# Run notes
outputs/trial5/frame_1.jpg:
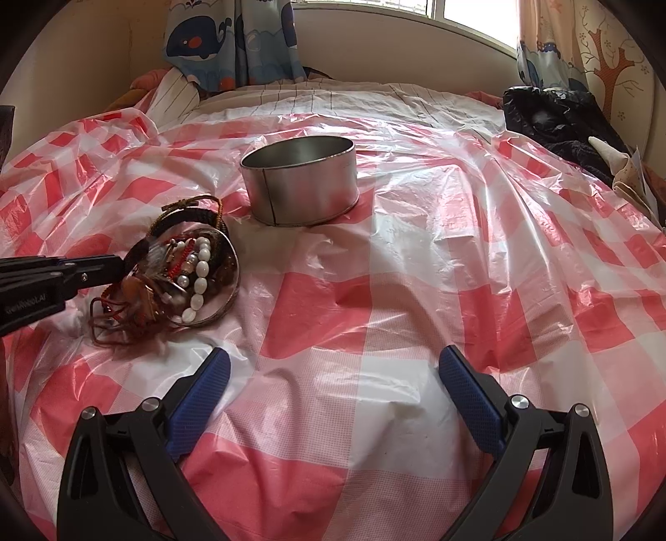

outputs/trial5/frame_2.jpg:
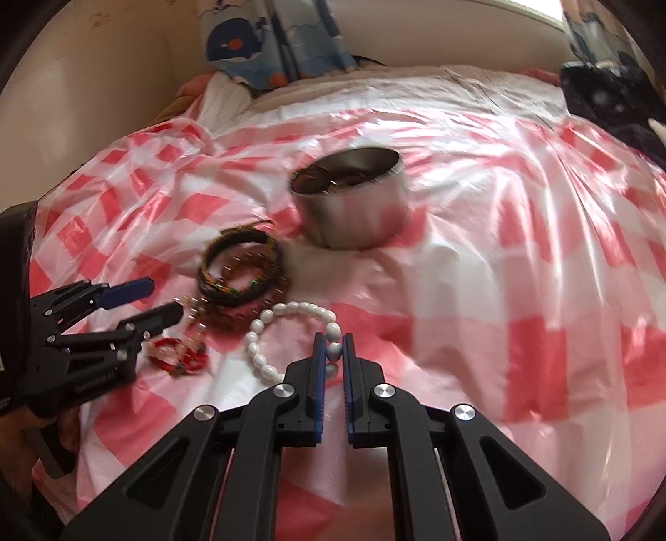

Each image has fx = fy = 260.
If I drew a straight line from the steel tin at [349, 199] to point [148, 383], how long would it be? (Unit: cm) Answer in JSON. {"estimate_cm": 18.7}
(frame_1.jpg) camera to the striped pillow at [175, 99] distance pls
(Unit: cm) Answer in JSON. {"estimate_cm": 52.2}
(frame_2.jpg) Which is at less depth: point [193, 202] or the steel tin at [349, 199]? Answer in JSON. {"estimate": "steel tin at [349, 199]"}
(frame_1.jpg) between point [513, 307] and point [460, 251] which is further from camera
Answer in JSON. {"estimate": "point [460, 251]"}
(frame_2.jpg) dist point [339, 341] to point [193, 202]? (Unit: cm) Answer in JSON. {"estimate_cm": 24.3}
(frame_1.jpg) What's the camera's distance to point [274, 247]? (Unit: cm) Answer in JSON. {"estimate_cm": 17.7}
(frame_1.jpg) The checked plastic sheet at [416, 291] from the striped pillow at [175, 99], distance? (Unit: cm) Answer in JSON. {"estimate_cm": 86.3}
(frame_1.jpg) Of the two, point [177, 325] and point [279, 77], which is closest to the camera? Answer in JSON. {"estimate": "point [177, 325]"}
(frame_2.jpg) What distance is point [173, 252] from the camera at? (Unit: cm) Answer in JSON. {"estimate_cm": 21.1}
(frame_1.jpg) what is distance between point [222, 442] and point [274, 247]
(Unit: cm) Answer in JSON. {"estimate_cm": 13.3}
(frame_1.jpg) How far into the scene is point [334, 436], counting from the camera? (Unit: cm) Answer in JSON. {"estimate_cm": 8.2}
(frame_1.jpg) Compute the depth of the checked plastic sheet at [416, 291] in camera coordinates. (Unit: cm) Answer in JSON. {"estimate_cm": 13.8}
